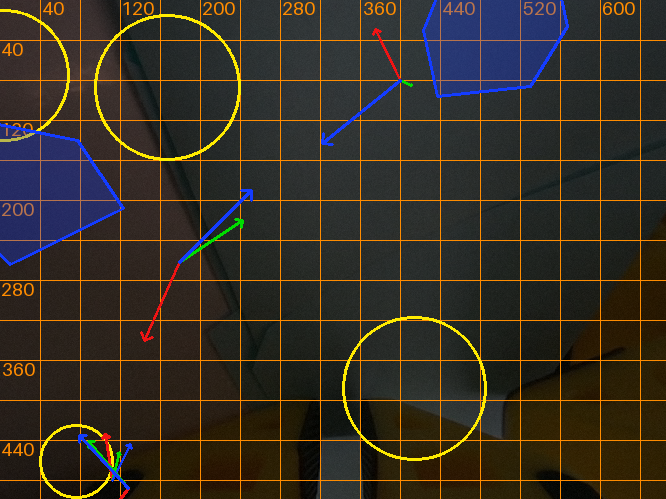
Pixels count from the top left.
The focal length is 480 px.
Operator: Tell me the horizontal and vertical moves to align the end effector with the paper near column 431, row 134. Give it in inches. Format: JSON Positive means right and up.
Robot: {"right_in": 0.6, "up_in": 2.1}
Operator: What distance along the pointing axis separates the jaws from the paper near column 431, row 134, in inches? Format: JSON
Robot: {"value_in": 0.4}
